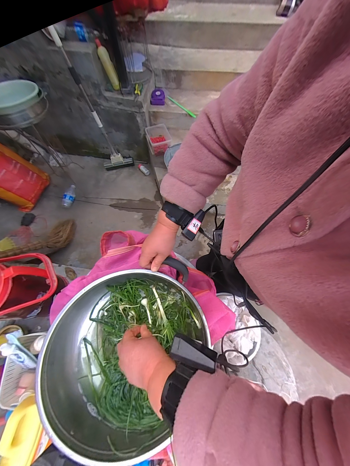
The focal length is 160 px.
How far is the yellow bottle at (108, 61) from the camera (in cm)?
97.4
